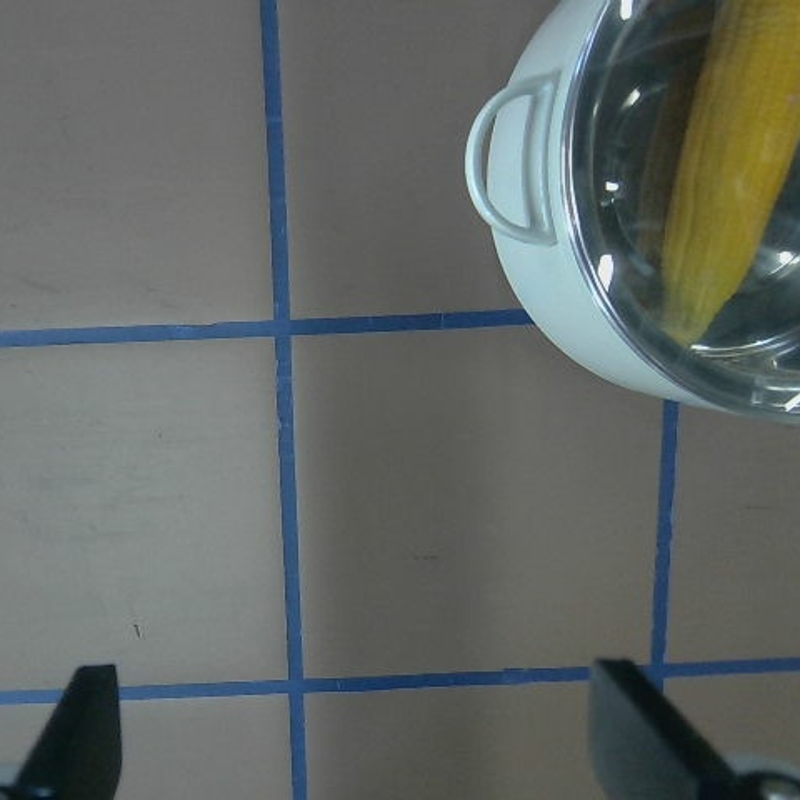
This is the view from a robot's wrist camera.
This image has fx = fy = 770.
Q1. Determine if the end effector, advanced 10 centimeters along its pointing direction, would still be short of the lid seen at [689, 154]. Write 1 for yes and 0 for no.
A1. 1

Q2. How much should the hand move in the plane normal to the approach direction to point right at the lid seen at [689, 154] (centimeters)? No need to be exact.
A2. Right by 19 centimeters and up by 16 centimeters.

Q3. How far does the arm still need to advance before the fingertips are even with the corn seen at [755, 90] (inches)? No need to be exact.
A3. About 9 inches.

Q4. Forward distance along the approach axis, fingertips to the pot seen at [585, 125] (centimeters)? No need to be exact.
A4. About 18 centimeters.

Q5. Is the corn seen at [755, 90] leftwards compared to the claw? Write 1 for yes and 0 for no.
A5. 0

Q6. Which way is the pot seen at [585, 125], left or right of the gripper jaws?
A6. Right.

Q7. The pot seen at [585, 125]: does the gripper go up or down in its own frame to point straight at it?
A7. Up.

